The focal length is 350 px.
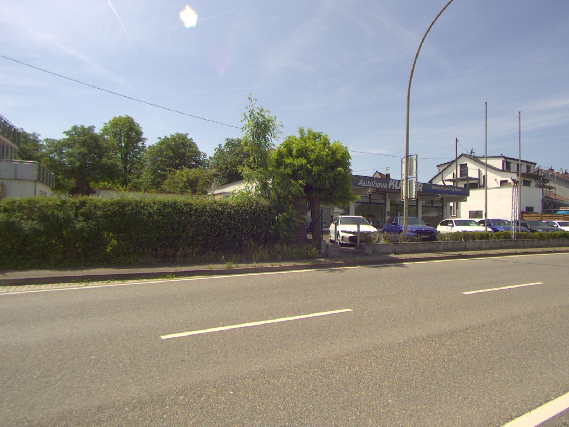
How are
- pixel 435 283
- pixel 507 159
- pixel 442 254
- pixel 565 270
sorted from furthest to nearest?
pixel 507 159
pixel 442 254
pixel 565 270
pixel 435 283

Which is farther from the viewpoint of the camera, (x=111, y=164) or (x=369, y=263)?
(x=111, y=164)

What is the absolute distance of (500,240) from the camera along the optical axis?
1743 centimetres

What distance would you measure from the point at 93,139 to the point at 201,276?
37.6 meters

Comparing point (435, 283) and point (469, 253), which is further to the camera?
point (469, 253)

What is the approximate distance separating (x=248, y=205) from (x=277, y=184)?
4.42 ft

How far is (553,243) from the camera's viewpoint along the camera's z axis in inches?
756

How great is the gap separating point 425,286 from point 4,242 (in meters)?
10.1

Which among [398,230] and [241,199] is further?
[398,230]

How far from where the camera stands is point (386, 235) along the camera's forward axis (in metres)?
14.2

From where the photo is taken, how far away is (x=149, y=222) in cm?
968

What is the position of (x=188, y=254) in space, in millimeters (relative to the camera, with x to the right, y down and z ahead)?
(-2781, 1145, 10197)

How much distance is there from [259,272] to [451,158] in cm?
4654

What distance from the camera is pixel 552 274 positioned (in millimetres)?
9317

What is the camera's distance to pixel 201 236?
10.4 meters

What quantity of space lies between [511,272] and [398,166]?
685 cm

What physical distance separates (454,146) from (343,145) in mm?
36968

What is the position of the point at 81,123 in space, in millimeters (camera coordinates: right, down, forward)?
(-22806, -9729, 39767)

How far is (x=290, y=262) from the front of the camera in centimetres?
1003

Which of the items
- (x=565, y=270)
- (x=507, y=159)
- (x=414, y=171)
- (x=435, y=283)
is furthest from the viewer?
(x=507, y=159)

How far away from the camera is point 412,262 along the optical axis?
448 inches

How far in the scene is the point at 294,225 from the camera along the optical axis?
507 inches

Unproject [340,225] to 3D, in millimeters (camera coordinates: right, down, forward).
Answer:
(2535, 499, 15704)
